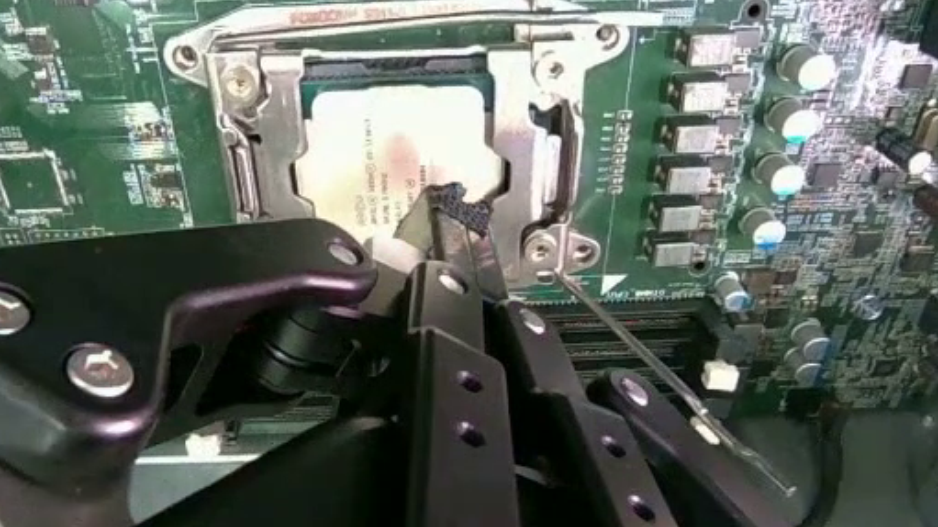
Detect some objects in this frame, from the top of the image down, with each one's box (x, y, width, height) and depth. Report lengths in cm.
- silver cylindrical capacitor: [776, 44, 63, 48], 15.6 cm
- black square chip: [899, 64, 33, 26], 16.5 cm
- silver cylindrical capacitor: [764, 97, 60, 46], 16.2 cm
- silver cylindrical capacitor: [876, 129, 56, 47], 16.9 cm
- silver cylindrical capacitor: [753, 152, 51, 46], 17.0 cm
- black square chip: [810, 162, 33, 29], 17.8 cm
- silver cylindrical capacitor: [738, 206, 48, 44], 17.8 cm
- black square chip: [852, 231, 33, 26], 18.9 cm
- silver cylindrical capacitor: [712, 272, 41, 40], 19.0 cm
- silver cylindrical capacitor: [789, 318, 41, 44], 20.0 cm
- silver cylindrical capacitor: [784, 349, 38, 38], 21.2 cm

